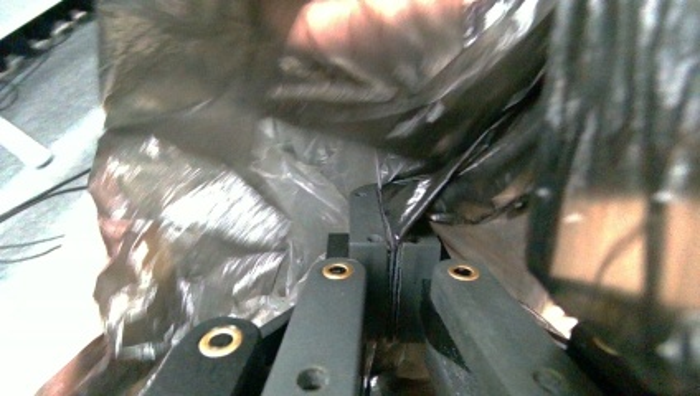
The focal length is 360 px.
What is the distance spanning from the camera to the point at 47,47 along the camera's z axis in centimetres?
185.4

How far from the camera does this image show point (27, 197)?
134.5 centimetres

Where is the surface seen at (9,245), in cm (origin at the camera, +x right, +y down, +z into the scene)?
(-118.8, 16.3, 124.0)

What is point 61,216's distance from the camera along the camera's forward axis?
1282mm

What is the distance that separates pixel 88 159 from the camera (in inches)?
55.80

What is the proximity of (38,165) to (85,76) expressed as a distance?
0.545 metres

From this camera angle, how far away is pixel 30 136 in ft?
5.006

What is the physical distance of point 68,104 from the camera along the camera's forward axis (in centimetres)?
161.1

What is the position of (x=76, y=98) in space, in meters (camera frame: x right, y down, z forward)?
(-1.252, -0.460, 1.628)

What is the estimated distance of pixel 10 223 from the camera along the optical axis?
50.70 inches

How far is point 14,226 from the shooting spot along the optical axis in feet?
4.200

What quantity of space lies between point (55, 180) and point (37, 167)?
130mm

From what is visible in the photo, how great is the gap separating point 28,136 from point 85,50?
1.894ft

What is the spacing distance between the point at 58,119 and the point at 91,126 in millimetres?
187

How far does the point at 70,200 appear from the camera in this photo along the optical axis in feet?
4.319

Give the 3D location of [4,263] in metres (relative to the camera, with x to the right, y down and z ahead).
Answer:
(-1.170, 0.219, 1.204)
